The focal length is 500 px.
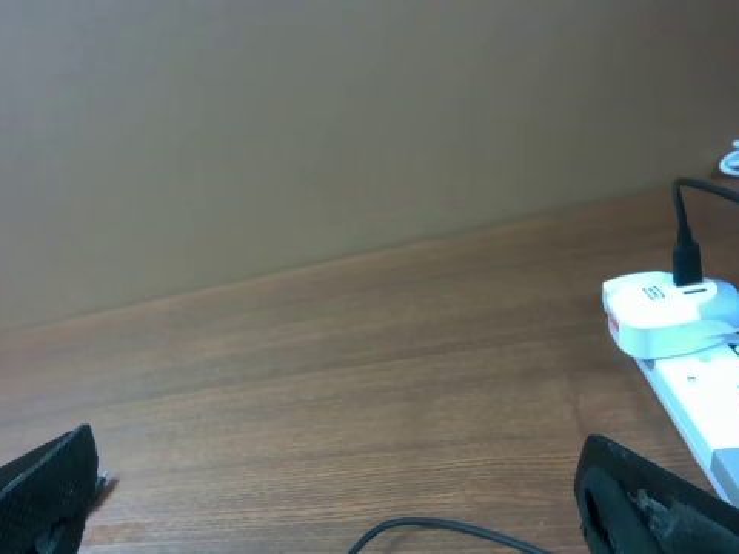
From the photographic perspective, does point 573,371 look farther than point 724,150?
No

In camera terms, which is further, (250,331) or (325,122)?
(325,122)

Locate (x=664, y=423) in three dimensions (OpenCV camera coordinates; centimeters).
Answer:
(17.3, 8.7, 30.5)

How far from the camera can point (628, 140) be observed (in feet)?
1.840

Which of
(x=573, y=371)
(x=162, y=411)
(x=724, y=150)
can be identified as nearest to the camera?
(x=573, y=371)

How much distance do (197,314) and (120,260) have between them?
160mm

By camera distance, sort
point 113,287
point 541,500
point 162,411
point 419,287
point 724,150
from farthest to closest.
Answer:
1. point 113,287
2. point 724,150
3. point 419,287
4. point 162,411
5. point 541,500

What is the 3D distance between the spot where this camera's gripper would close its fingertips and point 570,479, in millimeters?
240

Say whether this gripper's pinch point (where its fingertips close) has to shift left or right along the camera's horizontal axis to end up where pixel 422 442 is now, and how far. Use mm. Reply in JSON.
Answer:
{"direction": "right", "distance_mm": 42}

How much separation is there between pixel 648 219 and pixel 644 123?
0.111 metres

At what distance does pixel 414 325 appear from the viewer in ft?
1.526

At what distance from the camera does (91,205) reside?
2.082ft

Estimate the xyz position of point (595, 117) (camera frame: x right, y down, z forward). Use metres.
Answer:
(0.242, -0.172, 0.552)

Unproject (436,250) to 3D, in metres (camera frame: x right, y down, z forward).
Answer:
(0.077, -0.032, 0.591)

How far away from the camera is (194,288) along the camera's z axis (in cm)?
68.4

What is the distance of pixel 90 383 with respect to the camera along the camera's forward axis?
1.728 ft

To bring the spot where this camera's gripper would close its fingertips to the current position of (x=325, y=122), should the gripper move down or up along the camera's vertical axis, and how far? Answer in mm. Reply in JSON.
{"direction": "up", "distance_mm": 212}

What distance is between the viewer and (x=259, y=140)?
0.584 metres

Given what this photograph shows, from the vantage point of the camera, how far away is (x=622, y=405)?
0.323 m

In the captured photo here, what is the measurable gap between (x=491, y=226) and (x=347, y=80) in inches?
9.39

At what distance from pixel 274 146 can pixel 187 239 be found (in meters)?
0.178

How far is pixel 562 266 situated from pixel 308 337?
253mm

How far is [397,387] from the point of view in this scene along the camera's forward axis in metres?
0.393

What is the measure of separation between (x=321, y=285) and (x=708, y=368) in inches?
15.26

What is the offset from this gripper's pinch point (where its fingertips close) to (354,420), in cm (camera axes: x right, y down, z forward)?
(-0.5, 7.2, 27.7)

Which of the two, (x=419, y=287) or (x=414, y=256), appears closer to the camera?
(x=419, y=287)

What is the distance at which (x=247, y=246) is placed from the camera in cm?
64.8
